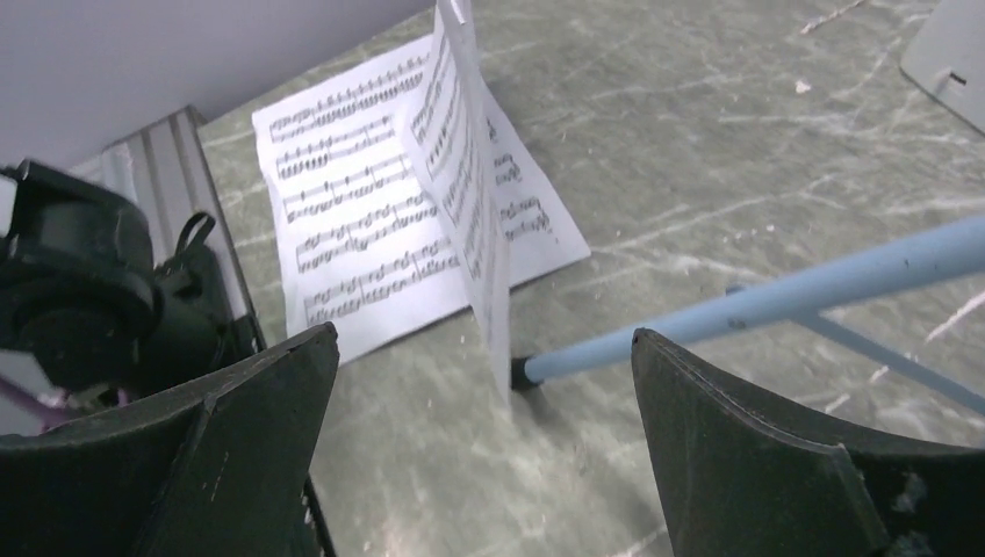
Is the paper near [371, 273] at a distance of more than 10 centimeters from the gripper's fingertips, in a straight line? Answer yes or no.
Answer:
yes
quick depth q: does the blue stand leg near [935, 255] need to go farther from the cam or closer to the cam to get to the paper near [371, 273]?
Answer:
farther
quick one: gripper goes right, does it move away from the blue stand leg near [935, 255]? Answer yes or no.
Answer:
no
